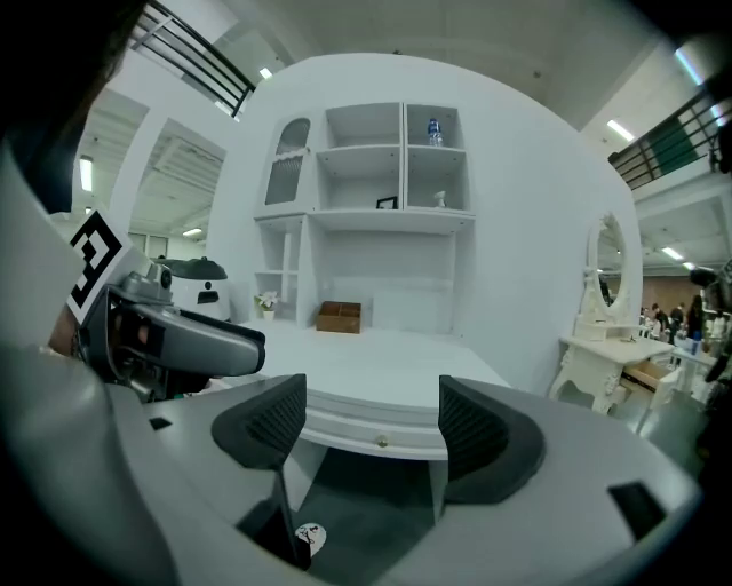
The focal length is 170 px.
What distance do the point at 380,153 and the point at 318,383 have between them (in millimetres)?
903

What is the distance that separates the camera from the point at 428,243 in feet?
2.821

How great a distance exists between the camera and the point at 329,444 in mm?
315

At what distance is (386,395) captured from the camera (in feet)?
1.043

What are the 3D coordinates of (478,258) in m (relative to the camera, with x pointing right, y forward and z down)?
(0.417, 0.580, -0.128)

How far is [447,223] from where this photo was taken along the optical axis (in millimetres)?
675

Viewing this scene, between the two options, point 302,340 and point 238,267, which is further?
point 238,267

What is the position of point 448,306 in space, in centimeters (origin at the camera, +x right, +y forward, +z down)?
(39.8, 80.2, 6.9)

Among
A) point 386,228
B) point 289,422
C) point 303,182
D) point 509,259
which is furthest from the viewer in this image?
point 386,228

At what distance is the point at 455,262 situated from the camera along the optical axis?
2.637 ft

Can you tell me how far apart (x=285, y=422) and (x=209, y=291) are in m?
1.243

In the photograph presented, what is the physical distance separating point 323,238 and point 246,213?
812 millimetres

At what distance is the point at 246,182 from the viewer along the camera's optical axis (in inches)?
43.38

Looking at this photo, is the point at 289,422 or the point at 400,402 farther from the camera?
the point at 400,402

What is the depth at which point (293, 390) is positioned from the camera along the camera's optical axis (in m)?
0.075

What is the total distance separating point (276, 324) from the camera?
29.15 inches

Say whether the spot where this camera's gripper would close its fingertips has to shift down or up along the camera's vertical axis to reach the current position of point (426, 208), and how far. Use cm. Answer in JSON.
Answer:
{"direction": "up", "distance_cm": 37.2}

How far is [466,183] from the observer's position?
0.607 metres

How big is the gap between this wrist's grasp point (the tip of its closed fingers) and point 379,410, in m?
0.262

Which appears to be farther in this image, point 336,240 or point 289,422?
point 336,240

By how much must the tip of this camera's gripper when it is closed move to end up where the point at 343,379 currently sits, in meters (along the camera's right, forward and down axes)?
(-0.048, 0.261, 0.146)

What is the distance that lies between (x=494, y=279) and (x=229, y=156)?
2315 mm

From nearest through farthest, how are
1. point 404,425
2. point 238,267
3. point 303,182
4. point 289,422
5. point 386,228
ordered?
point 289,422 < point 404,425 < point 303,182 < point 386,228 < point 238,267

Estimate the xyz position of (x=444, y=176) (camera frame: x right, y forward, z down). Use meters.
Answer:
(0.404, 0.771, -0.611)

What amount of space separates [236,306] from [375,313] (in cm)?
109.5

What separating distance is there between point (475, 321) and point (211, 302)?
142.8cm

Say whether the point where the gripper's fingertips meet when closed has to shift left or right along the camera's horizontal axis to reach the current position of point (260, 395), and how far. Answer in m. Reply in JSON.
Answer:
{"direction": "left", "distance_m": 0.036}
